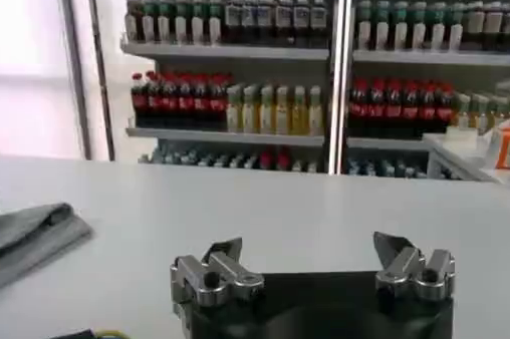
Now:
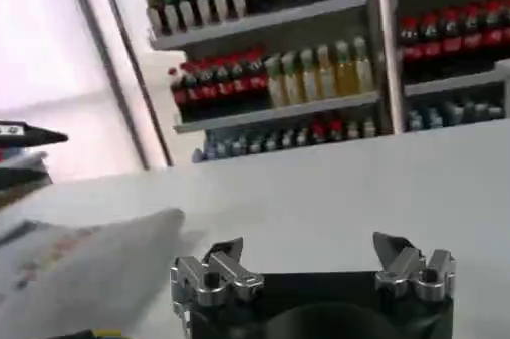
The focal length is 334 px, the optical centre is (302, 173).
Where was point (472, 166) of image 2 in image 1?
[356, 209]
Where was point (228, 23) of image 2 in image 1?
[200, 46]
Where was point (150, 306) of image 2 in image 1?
[44, 269]
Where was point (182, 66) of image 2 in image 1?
[148, 73]
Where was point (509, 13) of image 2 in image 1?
[443, 96]
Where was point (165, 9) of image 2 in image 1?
[143, 19]
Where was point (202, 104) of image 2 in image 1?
[159, 113]
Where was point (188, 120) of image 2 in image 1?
[142, 125]
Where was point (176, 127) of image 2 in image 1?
[128, 130]
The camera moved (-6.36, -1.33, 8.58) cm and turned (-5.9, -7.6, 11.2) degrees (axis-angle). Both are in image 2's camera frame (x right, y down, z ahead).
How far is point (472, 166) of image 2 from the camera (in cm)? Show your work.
Same point in image 1: (356, 209)
Lens distortion: small
Without the rotation = (356, 209) rotated by (5.9, 7.6, -11.2) degrees = (405, 159)
Disparity in x = 405 - 472 = -67 px
Pixels from centre = 405 - 302 = 103 px
Depth = (focal length * move right - pixels from centre * move ahead) / disparity = (334 * (-6.36) - 103 * 8.58) / (-67) = (-2124.24 - 883.74) / (-67) = -3007.98 / (-67) = 44.9 cm
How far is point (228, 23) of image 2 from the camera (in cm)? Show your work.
Same point in image 1: (200, 46)
Lens distortion: small
Without the rotation = (200, 46) rotated by (5.9, 7.6, -11.2) degrees = (217, 29)
Disparity in x = 217 - 228 = -11 px
Pixels from centre = 217 - 302 = -85 px
Depth = (focal length * move right - pixels from centre * move ahead) / disparity = (334 * (-6.36) - (-85) * 8.58) / (-11) = (-2124.24 - (-729.3)) / (-11) = -1394.94 / (-11) = 126.8 cm
